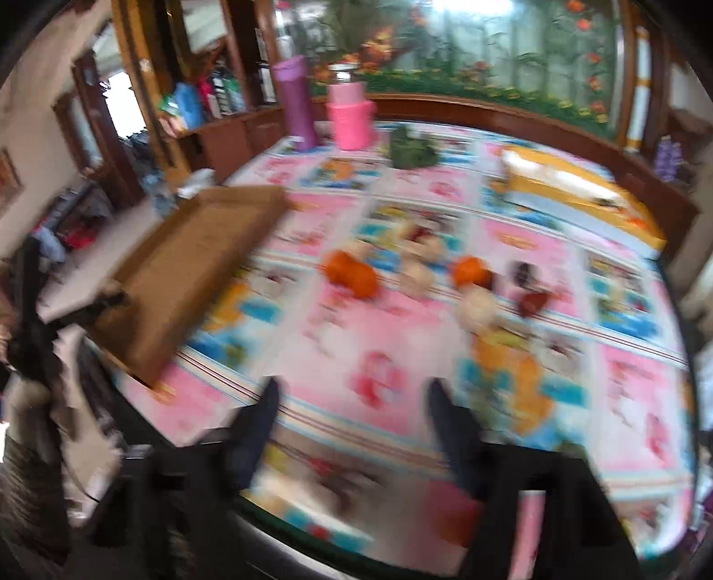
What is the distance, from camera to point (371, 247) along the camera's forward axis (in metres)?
0.303

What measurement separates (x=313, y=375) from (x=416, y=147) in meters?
0.410

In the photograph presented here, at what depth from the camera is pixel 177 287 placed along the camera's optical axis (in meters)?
0.292

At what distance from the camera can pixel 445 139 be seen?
51.0 centimetres

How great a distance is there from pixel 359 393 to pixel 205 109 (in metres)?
2.088

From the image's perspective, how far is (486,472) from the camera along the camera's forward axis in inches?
2.31

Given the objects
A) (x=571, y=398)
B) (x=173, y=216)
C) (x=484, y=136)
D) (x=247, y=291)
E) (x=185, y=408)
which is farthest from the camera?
(x=484, y=136)

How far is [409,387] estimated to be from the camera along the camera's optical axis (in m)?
0.193

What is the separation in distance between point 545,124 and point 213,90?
1964 millimetres

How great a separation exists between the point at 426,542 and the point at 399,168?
1.585 feet

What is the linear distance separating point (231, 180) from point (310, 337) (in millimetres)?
424

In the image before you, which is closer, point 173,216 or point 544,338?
point 544,338

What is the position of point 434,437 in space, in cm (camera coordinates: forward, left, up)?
(16.5, -5.3, -9.9)

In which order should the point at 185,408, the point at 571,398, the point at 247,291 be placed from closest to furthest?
the point at 571,398, the point at 185,408, the point at 247,291

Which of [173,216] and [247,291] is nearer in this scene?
[247,291]

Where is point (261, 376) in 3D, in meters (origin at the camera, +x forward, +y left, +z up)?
(0.210, 0.078, -0.070)

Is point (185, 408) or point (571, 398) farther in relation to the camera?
point (185, 408)

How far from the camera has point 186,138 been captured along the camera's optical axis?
5.357 ft

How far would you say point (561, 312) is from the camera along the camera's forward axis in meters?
0.219

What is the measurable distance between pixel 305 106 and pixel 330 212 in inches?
12.53

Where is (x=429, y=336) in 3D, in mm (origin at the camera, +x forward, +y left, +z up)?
(221, -60, -38)

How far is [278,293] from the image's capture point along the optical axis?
0.887ft

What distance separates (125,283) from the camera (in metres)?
0.312
